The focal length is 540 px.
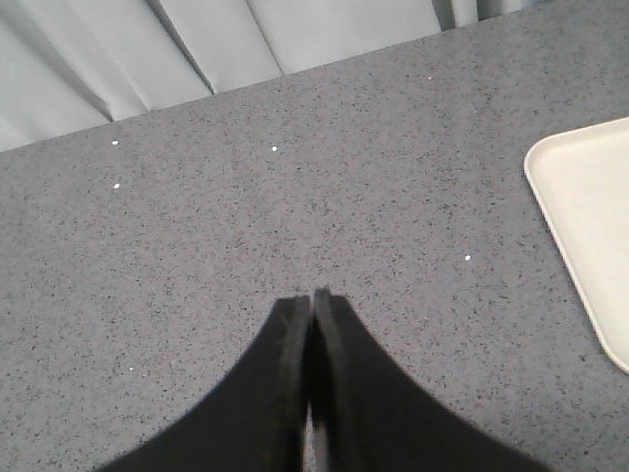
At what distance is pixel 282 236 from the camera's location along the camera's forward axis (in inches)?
19.77

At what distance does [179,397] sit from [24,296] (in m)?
0.226

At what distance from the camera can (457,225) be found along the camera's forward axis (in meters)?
0.457

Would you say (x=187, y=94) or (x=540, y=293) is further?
(x=187, y=94)

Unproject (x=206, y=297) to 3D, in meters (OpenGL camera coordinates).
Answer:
(-0.097, -0.055, -0.487)

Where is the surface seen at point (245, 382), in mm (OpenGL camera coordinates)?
(-10, -22, -82)

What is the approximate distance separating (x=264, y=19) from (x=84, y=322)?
0.367 meters

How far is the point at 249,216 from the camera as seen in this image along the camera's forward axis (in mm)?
527

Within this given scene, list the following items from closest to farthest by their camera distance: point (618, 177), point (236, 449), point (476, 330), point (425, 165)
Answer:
point (236, 449), point (476, 330), point (618, 177), point (425, 165)

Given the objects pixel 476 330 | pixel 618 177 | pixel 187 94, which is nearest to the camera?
pixel 476 330

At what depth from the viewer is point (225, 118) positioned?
0.623 metres

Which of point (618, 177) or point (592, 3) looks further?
point (592, 3)

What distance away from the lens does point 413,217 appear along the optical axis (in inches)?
18.66

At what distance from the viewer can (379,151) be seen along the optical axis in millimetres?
529

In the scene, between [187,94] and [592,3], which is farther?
[187,94]

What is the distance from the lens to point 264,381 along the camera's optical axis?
0.269ft

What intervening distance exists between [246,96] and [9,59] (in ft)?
0.866

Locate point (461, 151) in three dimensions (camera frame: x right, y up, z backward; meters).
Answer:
(0.136, 0.079, -0.501)

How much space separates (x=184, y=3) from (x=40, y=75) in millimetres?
203

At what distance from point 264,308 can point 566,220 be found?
25.4 cm

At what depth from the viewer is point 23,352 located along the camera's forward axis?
508mm

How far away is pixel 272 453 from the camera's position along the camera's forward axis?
6.4 centimetres

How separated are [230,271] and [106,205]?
19.3 centimetres
